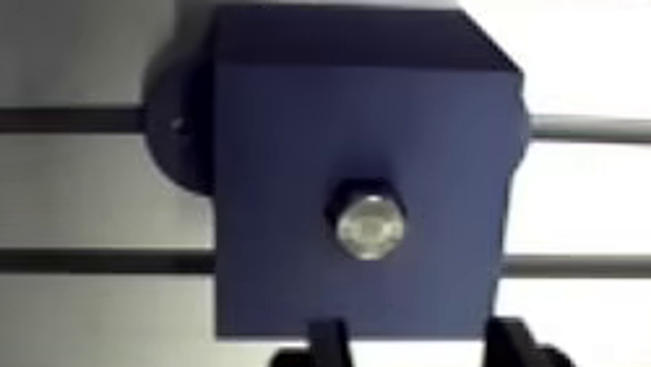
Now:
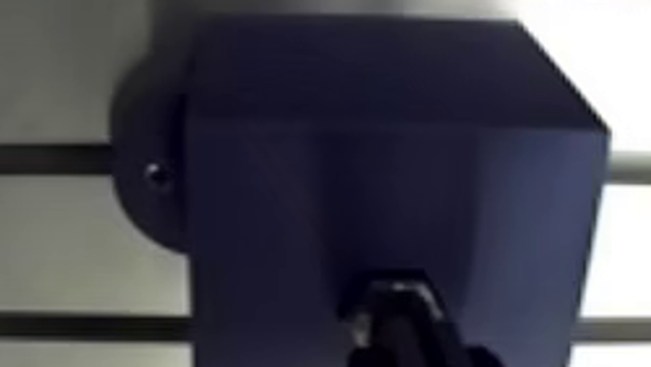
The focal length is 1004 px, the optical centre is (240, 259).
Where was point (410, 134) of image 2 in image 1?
[377, 76]
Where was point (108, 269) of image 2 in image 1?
[140, 211]
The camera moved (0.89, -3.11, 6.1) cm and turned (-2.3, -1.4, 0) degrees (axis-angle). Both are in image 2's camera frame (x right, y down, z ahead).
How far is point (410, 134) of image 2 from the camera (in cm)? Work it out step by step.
Match in image 1: (377, 76)
Lens distortion: small
With the camera's turn undone = (377, 76) rotated by (2.3, 1.4, 0) degrees = (403, 33)
Disparity in y = 33 - 134 = -101 px
Pixels from centre = 33 - 259 = -226 px
Depth = (focal length * move down - pixels from centre * move ahead) / disparity = (1004 * (-3.11) - (-226) * 6.1) / (-101) = (-3122.44 - (-1378.6)) / (-101) = -1743.84 / (-101) = 17.3 cm
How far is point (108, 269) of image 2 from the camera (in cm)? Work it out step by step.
Match in image 1: (140, 211)
Lens distortion: small
With the camera's turn undone = (140, 211) rotated by (2.3, 1.4, 0) degrees = (164, 171)
Disparity in y = 171 - 269 = -98 px
Pixels from centre = 171 - 259 = -88 px
Depth = (focal length * move down - pixels from centre * move ahead) / disparity = (1004 * (-3.11) - (-88) * 6.1) / (-98) = (-3122.44 - (-536.8)) / (-98) = -2585.64 / (-98) = 26.4 cm
